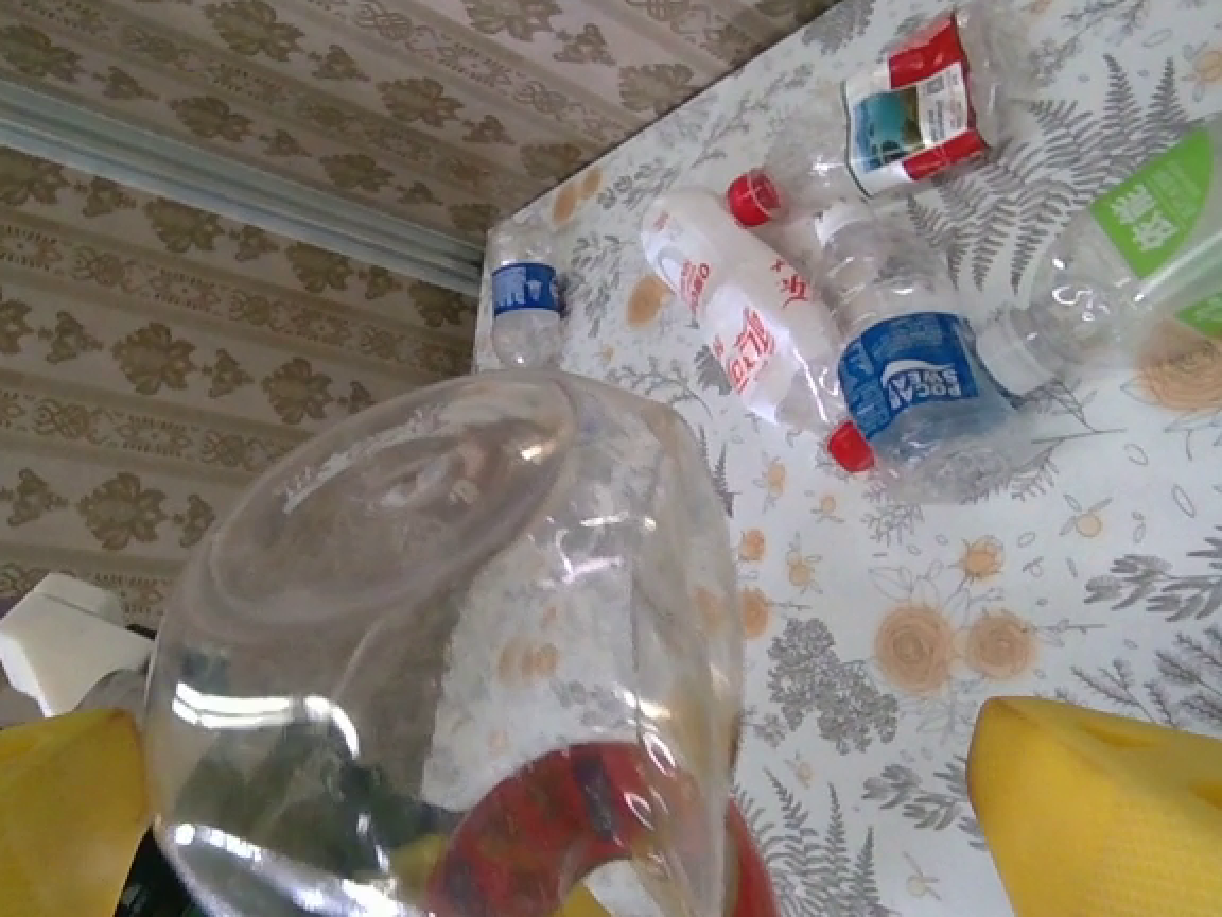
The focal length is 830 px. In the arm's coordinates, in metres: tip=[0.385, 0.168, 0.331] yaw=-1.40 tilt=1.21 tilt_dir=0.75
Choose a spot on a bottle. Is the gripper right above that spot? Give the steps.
Bottle: at (1125, 289)
Where the gripper would land: right of the image
Error right in the image ≈ -0.005 m
Error up in the image ≈ 0.164 m
Image right, in the arm's axes = (cos(yaw), sin(yaw)) = (cos(-1.40), sin(-1.40)) = (0.170, -0.985)
Image up, in the arm's axes = (-sin(yaw), cos(yaw)) = (0.985, 0.170)
Move = error right × image right + error up × image up = -0.005 × (0.170, -0.985) + 0.164 × (0.985, 0.170) = (0.161, 0.033) m
Target = tip + move = (0.385, 0.168) + (0.161, 0.033) = (0.546, 0.201) m
Distance to move = √(0.161² + 0.033²) = 0.164 m
Lined up (within 0.02 m)? 0.164 ≥ 0.02, so no
